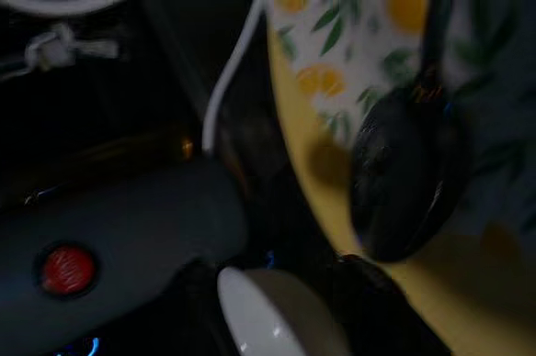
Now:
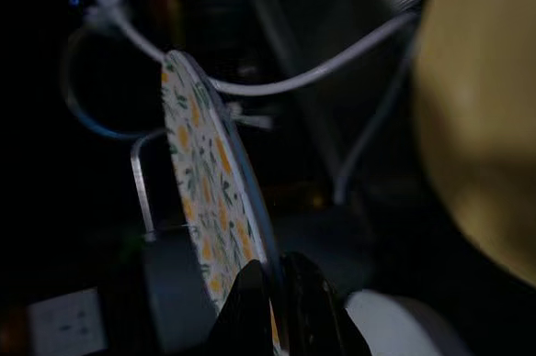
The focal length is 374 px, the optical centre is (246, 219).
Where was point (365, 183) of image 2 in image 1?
[234, 124]
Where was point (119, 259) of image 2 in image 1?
out of view
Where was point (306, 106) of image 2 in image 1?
[159, 26]
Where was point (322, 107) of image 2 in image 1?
[177, 27]
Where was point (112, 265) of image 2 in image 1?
out of view
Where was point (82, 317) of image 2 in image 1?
out of view
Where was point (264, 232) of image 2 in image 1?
moved
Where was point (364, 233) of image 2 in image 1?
[237, 185]
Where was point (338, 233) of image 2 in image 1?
[205, 190]
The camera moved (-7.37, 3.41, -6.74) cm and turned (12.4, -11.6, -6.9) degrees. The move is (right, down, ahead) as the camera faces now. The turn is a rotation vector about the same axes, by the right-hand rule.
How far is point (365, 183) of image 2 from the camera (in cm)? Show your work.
Match in image 1: (234, 124)
Lens distortion: small
Corrected for the turn = (234, 124) rotated by (-12.4, 11.6, 6.9) degrees = (316, 210)
Disparity in x = 316 - 365 = -49 px
Pixels from centre = 316 - 246 = 70 px
Depth = (focal length * move right - pixels from centre * move ahead) / disparity = (374 * (-7.37) - 70 * (-6.74)) / (-49) = (-2756.38 - (-471.8)) / (-49) = -2284.58 / (-49) = 46.6 cm
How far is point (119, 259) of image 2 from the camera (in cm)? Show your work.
Match in image 1: out of view, so can't triangulate
Estimated depth ≈ 51.7 cm
